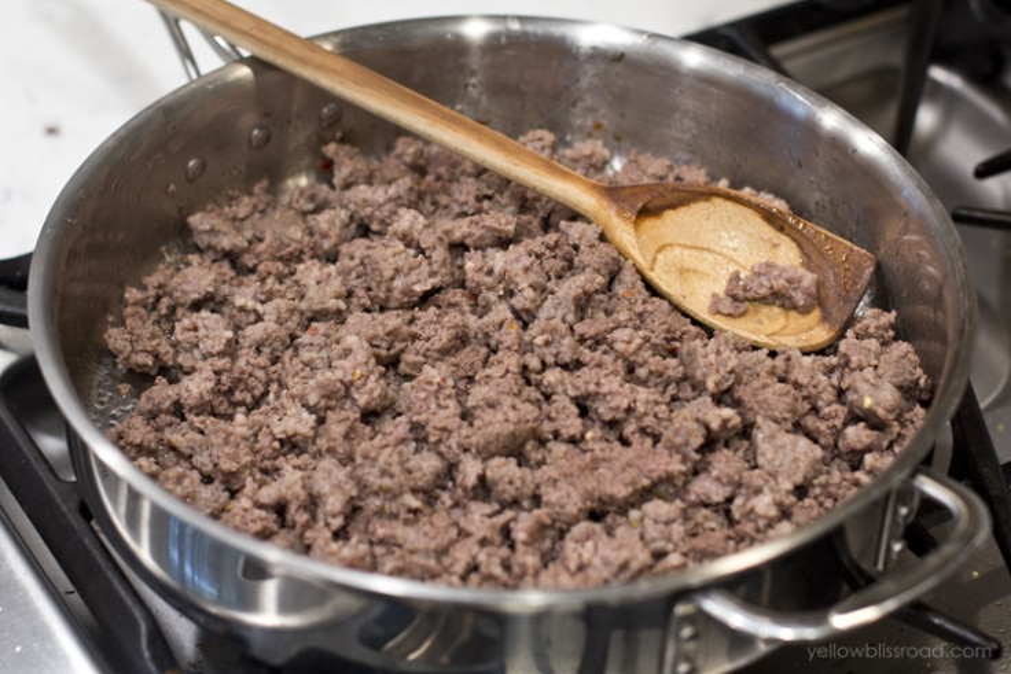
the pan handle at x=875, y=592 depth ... 46.5 cm
